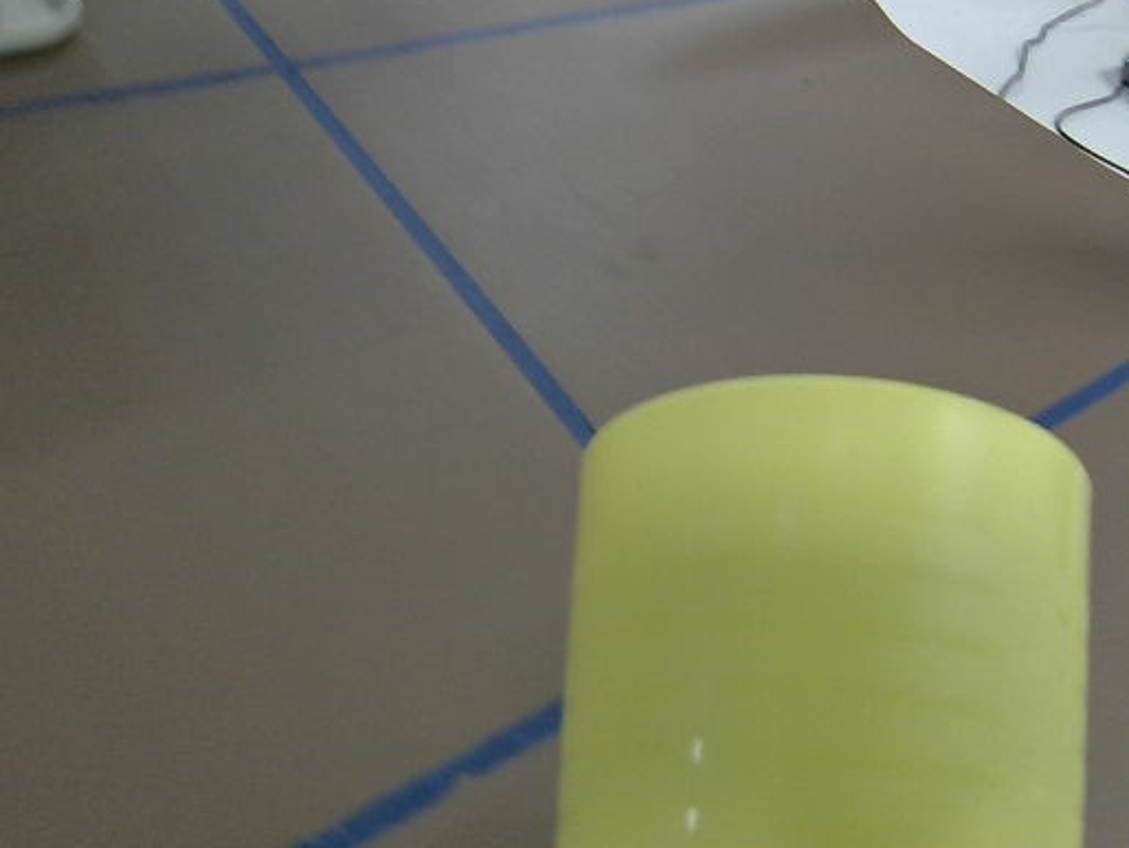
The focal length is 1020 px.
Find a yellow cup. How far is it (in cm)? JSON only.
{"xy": [826, 675], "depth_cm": 11.5}
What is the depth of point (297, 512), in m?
0.346
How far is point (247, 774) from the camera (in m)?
0.282
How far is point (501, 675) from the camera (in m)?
0.317
